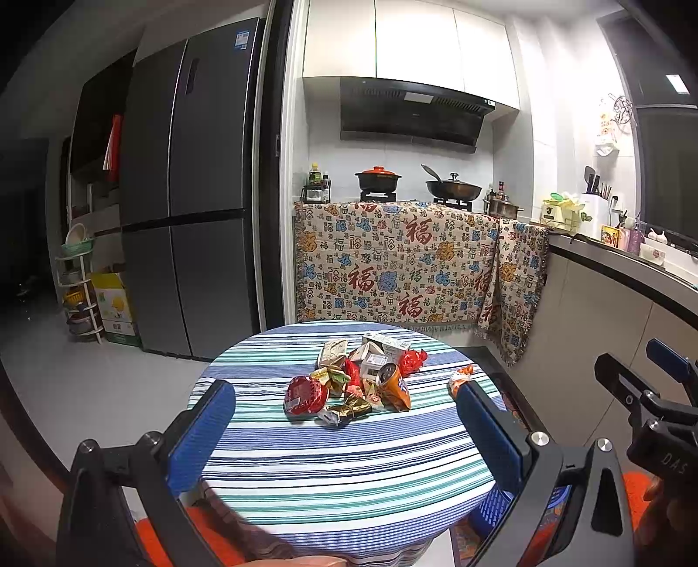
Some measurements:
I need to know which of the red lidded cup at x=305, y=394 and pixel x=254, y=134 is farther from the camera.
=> Pixel x=254, y=134.
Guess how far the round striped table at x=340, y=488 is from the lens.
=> Approximately 30.1 cm.
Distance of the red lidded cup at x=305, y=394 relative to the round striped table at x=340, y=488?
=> Approximately 17.4 cm.
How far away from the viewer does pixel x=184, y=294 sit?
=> Approximately 110.3 cm.
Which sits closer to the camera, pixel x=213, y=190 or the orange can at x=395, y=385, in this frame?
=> The orange can at x=395, y=385.
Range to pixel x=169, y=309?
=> Approximately 113.3 cm.
